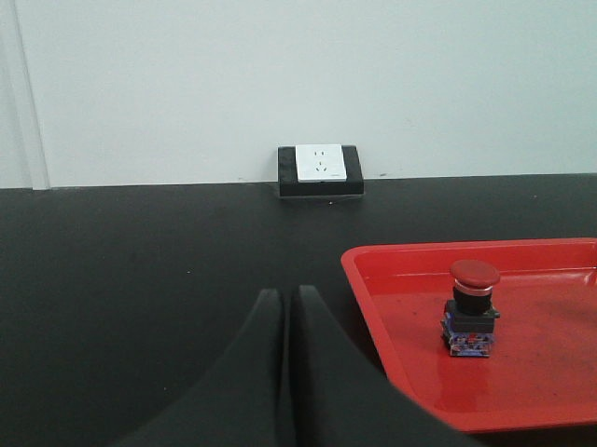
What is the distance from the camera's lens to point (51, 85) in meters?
0.798

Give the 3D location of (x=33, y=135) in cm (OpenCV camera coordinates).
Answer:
(-45.4, -12.0, 82.4)

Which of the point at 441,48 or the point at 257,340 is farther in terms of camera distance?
the point at 441,48

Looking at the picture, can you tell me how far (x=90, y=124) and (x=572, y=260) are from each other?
2.518 ft

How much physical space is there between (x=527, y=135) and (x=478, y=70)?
0.536ft

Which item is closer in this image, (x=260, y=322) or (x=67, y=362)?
(x=260, y=322)

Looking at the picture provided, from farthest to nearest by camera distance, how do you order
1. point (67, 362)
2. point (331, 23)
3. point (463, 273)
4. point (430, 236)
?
point (331, 23) > point (430, 236) > point (67, 362) > point (463, 273)

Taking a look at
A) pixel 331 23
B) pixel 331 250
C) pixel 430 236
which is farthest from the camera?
pixel 331 23

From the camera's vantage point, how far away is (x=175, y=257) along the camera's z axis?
58.5 cm

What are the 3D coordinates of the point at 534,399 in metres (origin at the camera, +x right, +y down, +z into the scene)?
(0.181, 0.146, 0.344)

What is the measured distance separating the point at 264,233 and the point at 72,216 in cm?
31.1

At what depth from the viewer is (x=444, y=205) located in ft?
2.455

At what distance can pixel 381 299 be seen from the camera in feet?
1.566

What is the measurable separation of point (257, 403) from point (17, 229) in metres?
0.723

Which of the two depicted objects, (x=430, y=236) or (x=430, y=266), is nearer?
(x=430, y=266)

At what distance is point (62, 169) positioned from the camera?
0.852 m

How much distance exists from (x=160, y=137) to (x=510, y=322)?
2.110 ft

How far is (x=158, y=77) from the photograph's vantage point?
2.641ft

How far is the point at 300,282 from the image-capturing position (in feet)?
1.698

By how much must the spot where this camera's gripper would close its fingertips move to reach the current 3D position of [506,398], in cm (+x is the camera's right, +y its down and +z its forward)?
(16.1, 11.5, 22.5)

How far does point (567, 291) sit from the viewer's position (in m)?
0.491

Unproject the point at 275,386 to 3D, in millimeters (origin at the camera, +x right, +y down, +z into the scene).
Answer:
(-2, 31, 78)

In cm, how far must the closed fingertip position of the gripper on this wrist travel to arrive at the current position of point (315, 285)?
39.8

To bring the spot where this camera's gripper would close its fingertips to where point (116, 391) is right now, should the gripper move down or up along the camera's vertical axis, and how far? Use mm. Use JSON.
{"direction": "down", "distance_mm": 118}

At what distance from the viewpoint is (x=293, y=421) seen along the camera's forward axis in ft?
1.094

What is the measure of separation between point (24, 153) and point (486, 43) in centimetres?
84.1

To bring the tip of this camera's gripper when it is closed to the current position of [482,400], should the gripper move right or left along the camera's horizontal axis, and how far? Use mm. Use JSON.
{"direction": "right", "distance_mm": 143}
